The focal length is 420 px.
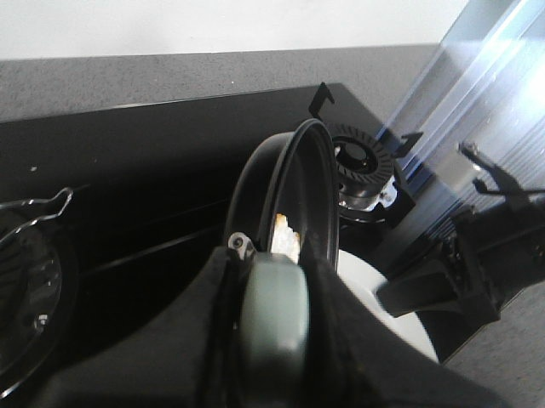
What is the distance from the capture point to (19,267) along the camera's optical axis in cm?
27.8

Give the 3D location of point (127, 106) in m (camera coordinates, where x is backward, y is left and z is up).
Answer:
(-0.507, 0.176, 0.095)

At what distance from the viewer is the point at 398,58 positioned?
92.4cm

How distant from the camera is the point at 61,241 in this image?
1.129 ft

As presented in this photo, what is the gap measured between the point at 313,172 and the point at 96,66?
0.40m

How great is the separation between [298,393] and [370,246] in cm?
40.8

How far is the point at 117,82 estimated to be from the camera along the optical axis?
1.752 ft

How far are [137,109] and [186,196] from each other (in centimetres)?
14.8

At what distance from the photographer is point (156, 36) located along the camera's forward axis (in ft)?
1.87

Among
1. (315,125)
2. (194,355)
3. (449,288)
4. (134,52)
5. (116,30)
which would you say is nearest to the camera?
(194,355)

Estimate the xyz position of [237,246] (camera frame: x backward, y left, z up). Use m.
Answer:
(-0.142, 0.012, -0.021)

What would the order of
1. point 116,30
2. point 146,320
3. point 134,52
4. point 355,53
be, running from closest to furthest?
1. point 146,320
2. point 116,30
3. point 134,52
4. point 355,53

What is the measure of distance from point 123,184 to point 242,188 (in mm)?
295

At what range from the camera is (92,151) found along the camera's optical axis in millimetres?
438

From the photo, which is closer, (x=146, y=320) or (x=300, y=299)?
(x=300, y=299)

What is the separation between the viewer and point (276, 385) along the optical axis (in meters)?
0.09

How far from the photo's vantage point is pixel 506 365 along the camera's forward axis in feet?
1.46

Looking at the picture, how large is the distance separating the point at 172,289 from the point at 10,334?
0.12 meters

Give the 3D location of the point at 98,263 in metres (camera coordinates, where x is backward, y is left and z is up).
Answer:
(-0.358, 0.149, -0.067)

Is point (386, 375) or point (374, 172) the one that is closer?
point (386, 375)

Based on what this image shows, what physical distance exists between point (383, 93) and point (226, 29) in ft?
1.05

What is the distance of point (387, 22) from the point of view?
2.728 feet

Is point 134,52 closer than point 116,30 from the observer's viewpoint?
No
